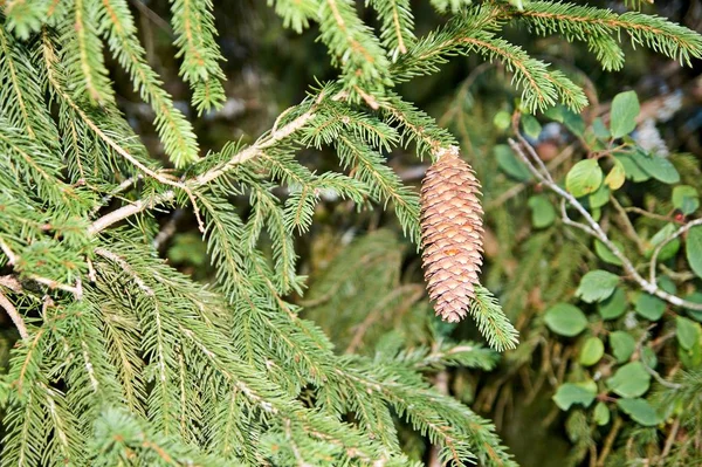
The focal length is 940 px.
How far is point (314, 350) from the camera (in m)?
0.71
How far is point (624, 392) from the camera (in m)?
0.88
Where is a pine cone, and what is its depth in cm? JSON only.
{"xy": [452, 233], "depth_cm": 65.6}
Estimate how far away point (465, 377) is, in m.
1.11
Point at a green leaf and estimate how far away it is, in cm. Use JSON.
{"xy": [624, 114], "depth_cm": 84.1}
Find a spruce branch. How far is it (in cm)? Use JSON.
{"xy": [207, 174], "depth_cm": 67.8}
